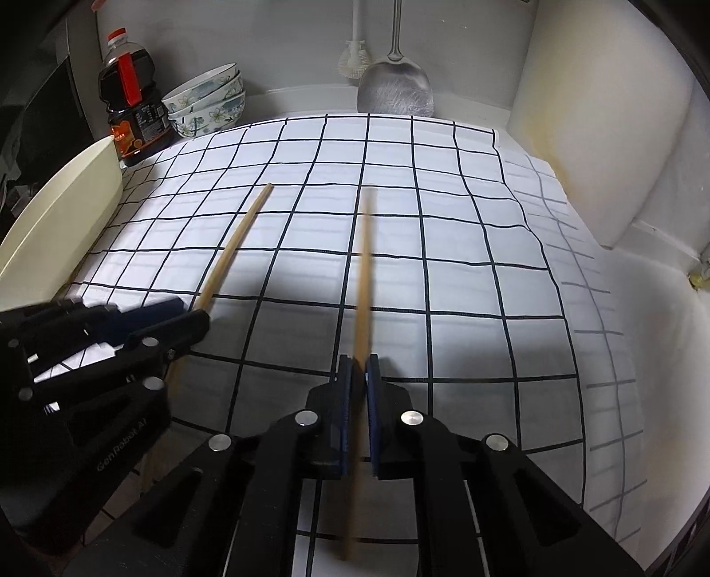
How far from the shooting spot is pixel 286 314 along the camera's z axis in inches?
5.79

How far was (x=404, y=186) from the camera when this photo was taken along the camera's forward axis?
0.21 m

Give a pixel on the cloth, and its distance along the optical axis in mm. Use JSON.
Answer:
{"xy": [443, 230], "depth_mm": 182}

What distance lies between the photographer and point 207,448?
60 mm

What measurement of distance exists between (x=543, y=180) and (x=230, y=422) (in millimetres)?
346

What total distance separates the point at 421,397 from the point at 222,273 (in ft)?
0.46

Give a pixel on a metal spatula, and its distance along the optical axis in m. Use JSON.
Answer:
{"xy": [395, 88], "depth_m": 0.245}

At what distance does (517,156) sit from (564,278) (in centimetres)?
16.8

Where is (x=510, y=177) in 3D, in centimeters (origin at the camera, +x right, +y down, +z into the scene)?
(15.9, -12.9, 22.8)

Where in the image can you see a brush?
(352, 56)

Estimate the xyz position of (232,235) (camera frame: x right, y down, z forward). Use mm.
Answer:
(-90, -49, 181)

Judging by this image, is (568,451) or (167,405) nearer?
(167,405)

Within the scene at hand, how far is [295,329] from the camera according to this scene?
0.468ft

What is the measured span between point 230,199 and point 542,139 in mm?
377

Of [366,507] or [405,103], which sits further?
[405,103]

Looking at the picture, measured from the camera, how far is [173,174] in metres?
0.24

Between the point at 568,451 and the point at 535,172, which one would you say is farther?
the point at 535,172

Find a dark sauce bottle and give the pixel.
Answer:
(129, 106)

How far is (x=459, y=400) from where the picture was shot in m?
0.12

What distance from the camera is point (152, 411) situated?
6.5 centimetres

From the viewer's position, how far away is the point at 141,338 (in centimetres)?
9.1
